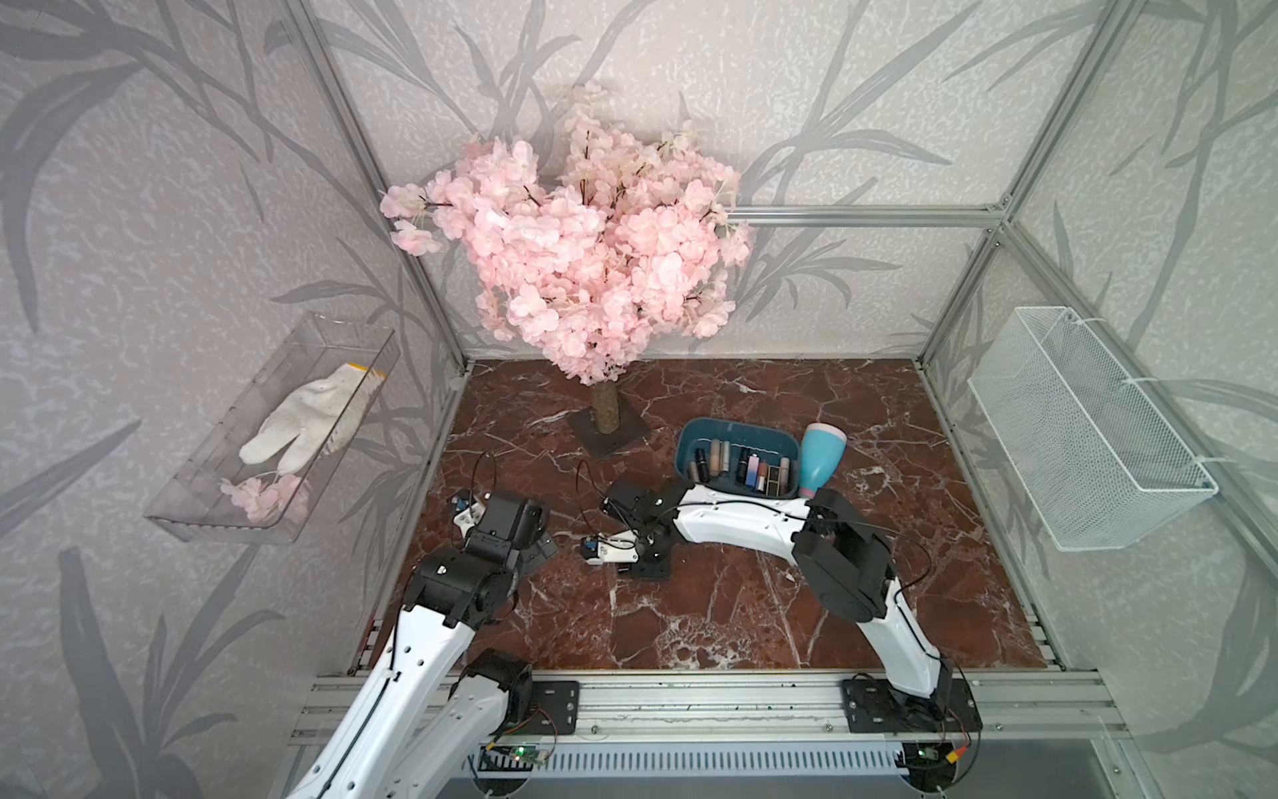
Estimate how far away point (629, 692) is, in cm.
77.5
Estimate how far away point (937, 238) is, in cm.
102.8
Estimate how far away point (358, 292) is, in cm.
88.8
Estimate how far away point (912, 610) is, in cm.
84.8
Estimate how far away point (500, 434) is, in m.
1.087
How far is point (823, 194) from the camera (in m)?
0.958
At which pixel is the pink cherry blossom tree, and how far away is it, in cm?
(634, 240), 67.5 cm
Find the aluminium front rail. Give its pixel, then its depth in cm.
(620, 709), 76.2 cm
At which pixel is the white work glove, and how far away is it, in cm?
(316, 418), 68.6 cm
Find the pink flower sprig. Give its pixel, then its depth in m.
(275, 499), 0.609 m
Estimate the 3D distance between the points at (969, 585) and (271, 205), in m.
1.272
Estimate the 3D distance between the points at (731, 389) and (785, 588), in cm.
47.3
